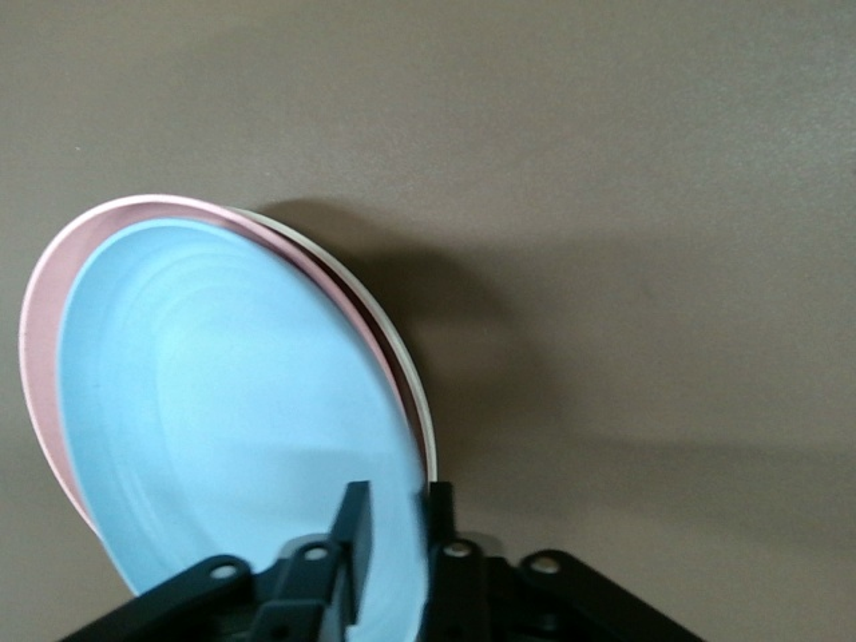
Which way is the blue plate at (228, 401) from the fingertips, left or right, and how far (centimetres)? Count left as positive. 7.3
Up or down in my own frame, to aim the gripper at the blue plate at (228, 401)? up
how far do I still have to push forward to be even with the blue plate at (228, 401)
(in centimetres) 5.5
